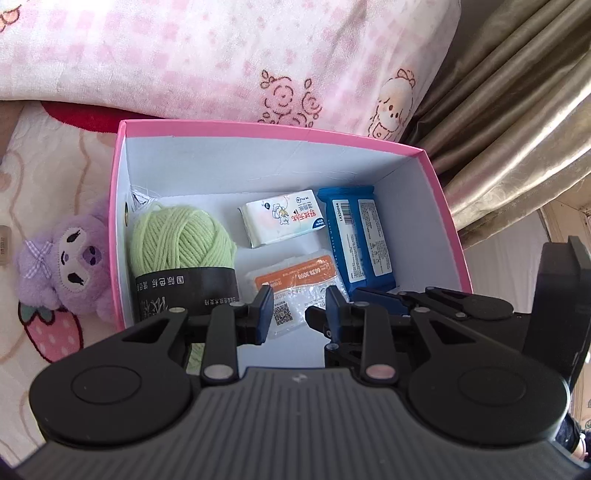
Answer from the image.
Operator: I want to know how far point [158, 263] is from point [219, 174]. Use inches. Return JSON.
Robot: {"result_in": 3.9}
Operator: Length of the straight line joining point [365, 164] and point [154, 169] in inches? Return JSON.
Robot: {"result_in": 7.9}
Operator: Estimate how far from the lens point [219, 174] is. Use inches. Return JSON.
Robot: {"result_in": 8.7}
